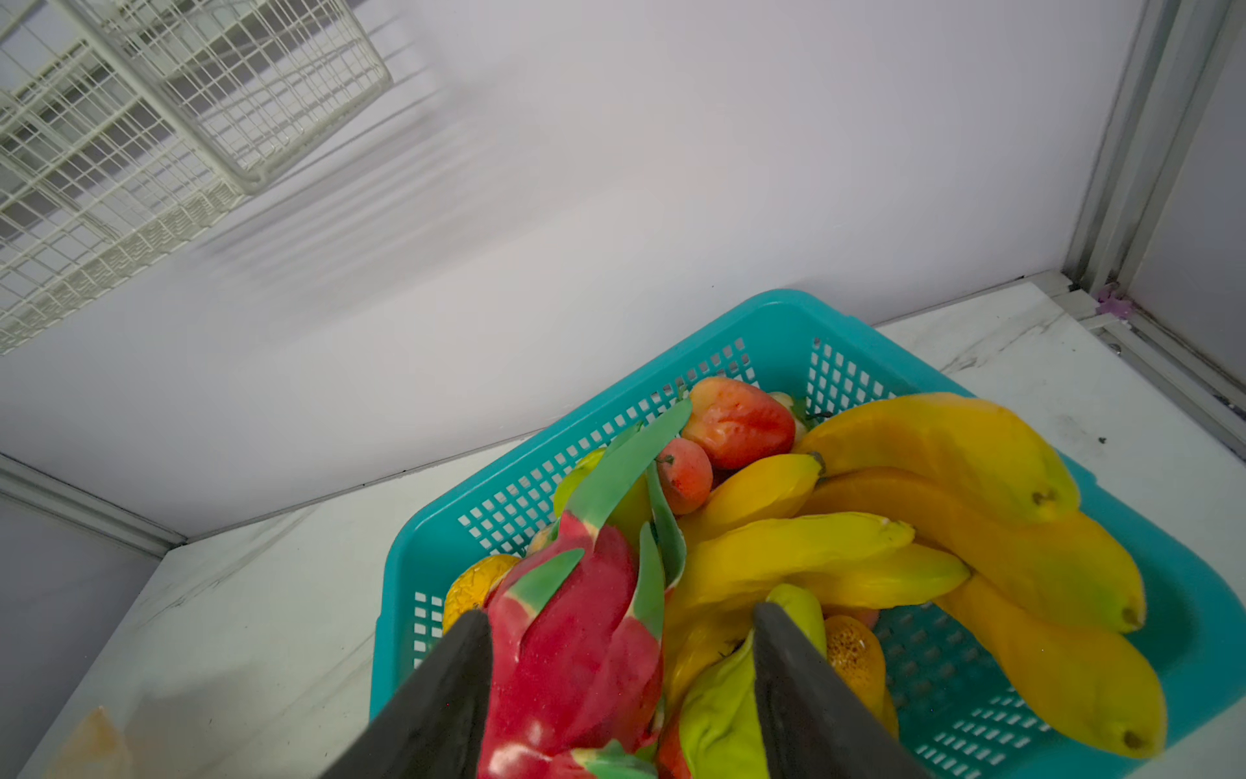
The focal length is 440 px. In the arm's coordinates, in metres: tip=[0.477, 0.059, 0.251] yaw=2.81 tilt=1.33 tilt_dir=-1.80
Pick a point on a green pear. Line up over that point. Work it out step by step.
Green pear: at (721, 715)
Going straight down, the gripper lands at: (736, 741)
Error right in the picture ≈ -0.004 m
Error up in the picture ≈ 0.009 m
Picture right, in the arm's axes = (cos(yaw), sin(yaw)) = (cos(2.81), sin(2.81)) = (-0.946, 0.326)
Picture up, in the arm's axes = (-sin(yaw), cos(yaw)) = (-0.326, -0.946)
Move = error right · picture right + error up · picture up = -0.004 · (-0.946, 0.326) + 0.009 · (-0.326, -0.946) = (0.001, -0.010) m
New position = tip + move = (0.477, 0.059) + (0.001, -0.010) = (0.478, 0.049) m
Length of the move = √(0.001² + (-0.010)²) = 0.010 m
Lined up to begin with (within 0.02 m)? 0.010 < 0.02, so yes
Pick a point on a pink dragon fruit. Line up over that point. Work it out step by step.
Pink dragon fruit: at (579, 641)
Going straight down, the gripper lands at: (736, 741)
Error right in the picture ≈ -0.048 m
Error up in the picture ≈ 0.028 m
Picture right, in the arm's axes = (cos(yaw), sin(yaw)) = (cos(2.81), sin(2.81)) = (-0.946, 0.326)
Picture up, in the arm's axes = (-sin(yaw), cos(yaw)) = (-0.326, -0.946)
Move = error right · picture right + error up · picture up = -0.048 · (-0.946, 0.326) + 0.028 · (-0.326, -0.946) = (0.036, -0.042) m
New position = tip + move = (0.477, 0.059) + (0.036, -0.042) = (0.513, 0.017) m
Length of the move = √(0.036² + (-0.042)²) = 0.055 m
Lined up to begin with (within 0.02 m)? 0.055 ≥ 0.02, so no
